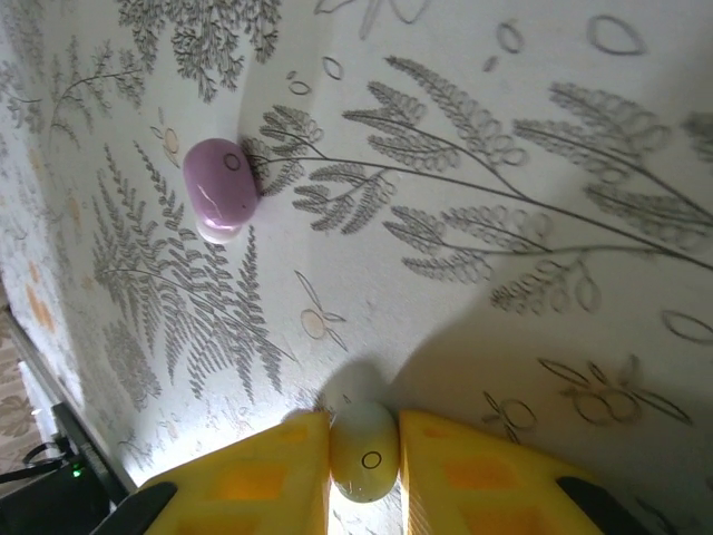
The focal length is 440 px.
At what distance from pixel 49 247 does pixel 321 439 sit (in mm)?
288

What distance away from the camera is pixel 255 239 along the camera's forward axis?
115mm

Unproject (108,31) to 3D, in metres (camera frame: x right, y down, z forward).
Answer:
(-0.082, -0.077, 0.141)

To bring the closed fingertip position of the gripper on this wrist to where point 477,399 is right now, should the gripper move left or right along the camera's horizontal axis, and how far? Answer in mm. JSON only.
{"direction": "right", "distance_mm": 20}

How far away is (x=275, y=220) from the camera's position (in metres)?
0.107

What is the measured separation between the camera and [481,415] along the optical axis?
0.263 ft

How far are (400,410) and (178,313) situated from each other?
10.7 centimetres

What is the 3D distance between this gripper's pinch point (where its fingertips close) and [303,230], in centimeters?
4.7

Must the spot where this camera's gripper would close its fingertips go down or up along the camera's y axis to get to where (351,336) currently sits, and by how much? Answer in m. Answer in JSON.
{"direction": "up", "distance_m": 0.020}

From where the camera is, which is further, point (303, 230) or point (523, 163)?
point (303, 230)

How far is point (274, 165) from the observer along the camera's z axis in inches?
3.99

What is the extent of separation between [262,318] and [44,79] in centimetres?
17.2

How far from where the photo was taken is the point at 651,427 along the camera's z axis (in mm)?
60

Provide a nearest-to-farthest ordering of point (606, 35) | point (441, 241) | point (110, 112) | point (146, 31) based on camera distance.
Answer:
1. point (606, 35)
2. point (441, 241)
3. point (146, 31)
4. point (110, 112)

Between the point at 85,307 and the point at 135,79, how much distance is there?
176 millimetres

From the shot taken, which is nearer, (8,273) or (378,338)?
(378,338)

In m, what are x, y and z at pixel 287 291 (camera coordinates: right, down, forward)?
(-0.018, 0.006, 0.111)

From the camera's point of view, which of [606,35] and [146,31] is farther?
[146,31]

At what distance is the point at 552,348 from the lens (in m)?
0.067

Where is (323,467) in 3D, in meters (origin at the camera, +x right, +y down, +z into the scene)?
(-0.006, 0.035, 0.076)

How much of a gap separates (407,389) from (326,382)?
2.7 centimetres

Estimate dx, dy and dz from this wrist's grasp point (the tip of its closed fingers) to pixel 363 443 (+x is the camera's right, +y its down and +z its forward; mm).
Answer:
(0, -1, -7)

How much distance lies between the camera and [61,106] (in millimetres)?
192

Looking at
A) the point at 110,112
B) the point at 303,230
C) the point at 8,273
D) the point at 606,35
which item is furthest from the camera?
the point at 8,273

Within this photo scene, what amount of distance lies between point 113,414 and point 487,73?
314 mm

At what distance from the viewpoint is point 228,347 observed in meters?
0.142

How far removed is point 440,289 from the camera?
0.079 meters
